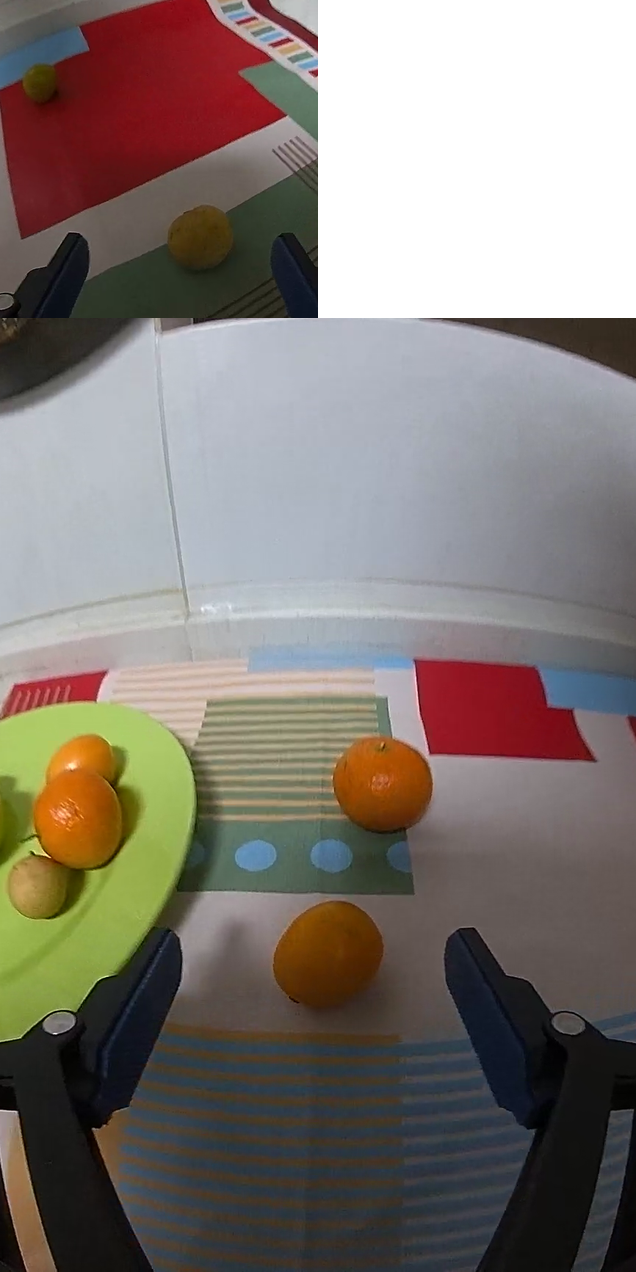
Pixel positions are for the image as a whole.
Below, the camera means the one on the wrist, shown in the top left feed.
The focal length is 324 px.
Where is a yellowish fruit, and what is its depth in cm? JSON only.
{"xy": [199, 236], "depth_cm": 12.6}
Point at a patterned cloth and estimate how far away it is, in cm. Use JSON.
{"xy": [124, 128], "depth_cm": 20.4}
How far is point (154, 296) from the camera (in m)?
0.13
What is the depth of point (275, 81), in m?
0.23
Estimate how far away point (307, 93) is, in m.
0.22
